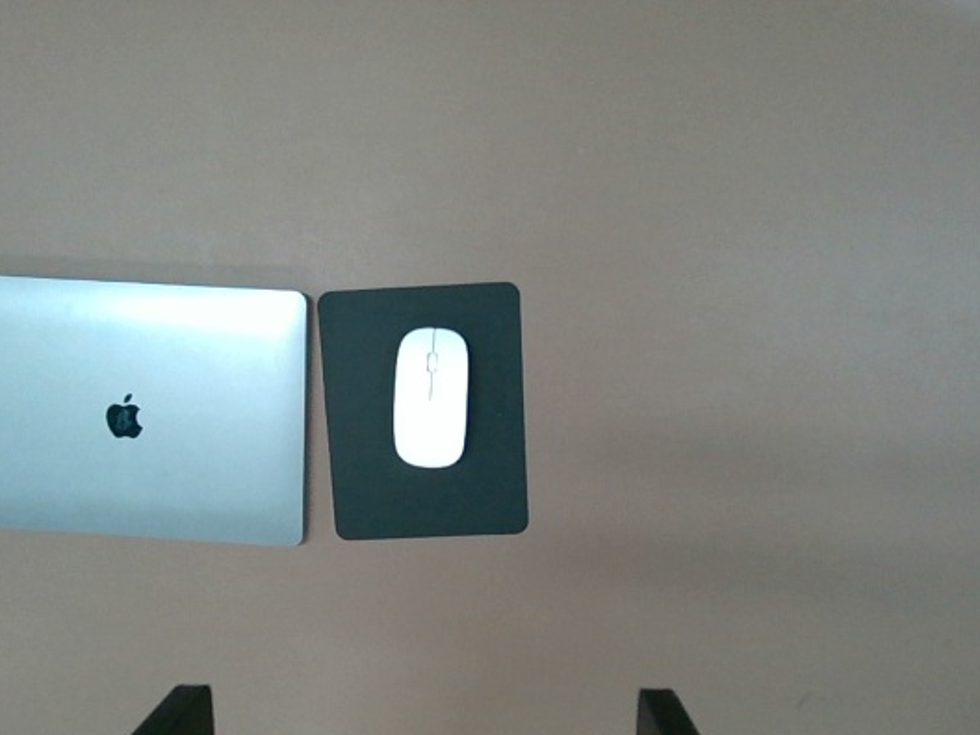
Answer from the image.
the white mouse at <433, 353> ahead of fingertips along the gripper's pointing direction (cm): 41.6
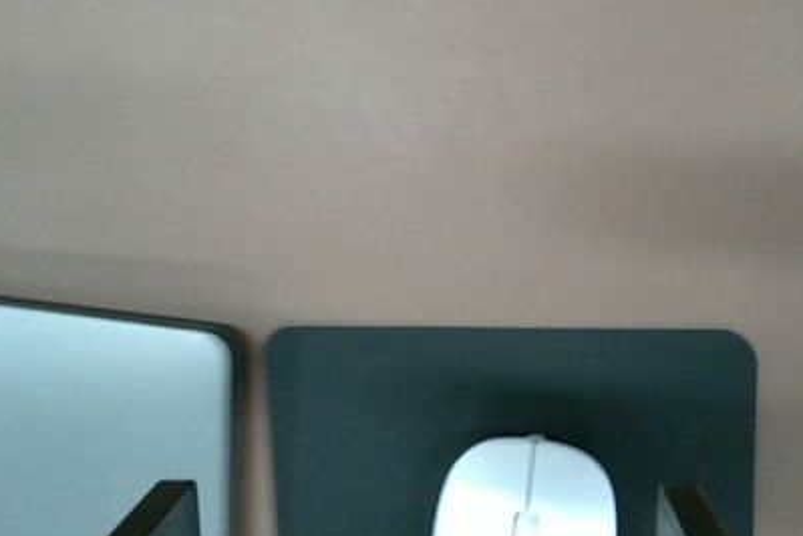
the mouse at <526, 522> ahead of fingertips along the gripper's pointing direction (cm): 7.4
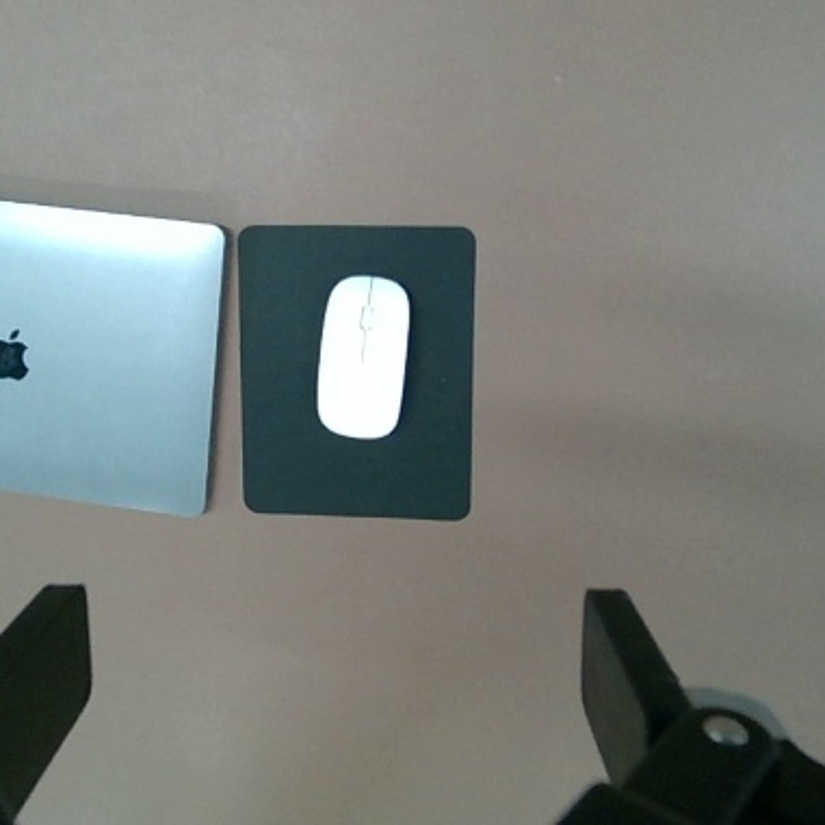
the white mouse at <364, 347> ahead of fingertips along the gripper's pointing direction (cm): 40.3
